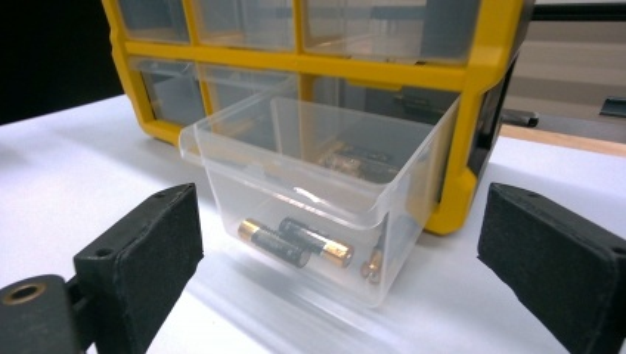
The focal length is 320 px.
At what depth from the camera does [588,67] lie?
104.0 centimetres

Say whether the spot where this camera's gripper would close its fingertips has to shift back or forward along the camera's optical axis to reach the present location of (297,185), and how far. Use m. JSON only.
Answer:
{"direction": "forward", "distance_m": 0.032}

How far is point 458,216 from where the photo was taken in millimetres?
213

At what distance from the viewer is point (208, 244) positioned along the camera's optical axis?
0.786ft

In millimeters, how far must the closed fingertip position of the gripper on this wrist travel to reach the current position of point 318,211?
30

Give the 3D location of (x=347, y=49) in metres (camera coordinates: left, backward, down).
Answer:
(-0.024, -0.213, -0.086)

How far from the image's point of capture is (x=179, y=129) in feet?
1.224

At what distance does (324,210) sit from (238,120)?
9.4 centimetres

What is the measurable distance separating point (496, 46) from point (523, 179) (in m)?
0.184

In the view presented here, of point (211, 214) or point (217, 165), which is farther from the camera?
point (211, 214)

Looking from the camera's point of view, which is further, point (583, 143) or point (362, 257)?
point (583, 143)

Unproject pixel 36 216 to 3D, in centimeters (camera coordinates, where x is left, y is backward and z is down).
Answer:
(24.3, -28.1, 3.4)

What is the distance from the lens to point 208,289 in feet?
0.666

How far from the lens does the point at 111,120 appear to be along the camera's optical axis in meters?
0.488

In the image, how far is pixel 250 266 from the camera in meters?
0.218

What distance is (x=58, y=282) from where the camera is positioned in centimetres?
6.0

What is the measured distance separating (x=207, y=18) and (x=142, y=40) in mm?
112

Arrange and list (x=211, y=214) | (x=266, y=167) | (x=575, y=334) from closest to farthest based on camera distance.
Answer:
(x=575, y=334) < (x=266, y=167) < (x=211, y=214)

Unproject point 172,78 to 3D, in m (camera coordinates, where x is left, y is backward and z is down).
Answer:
(0.152, -0.348, -0.108)

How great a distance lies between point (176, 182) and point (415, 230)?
23.6 centimetres

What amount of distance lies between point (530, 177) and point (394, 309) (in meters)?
0.207

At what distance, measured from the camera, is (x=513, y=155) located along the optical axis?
0.333 meters

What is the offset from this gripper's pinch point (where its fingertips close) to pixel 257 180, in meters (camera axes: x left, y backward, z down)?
(0.035, -0.044, -0.007)

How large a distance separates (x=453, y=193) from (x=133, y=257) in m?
0.192

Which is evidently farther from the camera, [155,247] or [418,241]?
[418,241]

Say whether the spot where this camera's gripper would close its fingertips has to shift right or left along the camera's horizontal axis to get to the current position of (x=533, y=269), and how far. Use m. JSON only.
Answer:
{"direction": "right", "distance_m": 0.045}

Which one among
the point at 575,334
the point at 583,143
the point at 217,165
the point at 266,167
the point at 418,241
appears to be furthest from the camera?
the point at 583,143
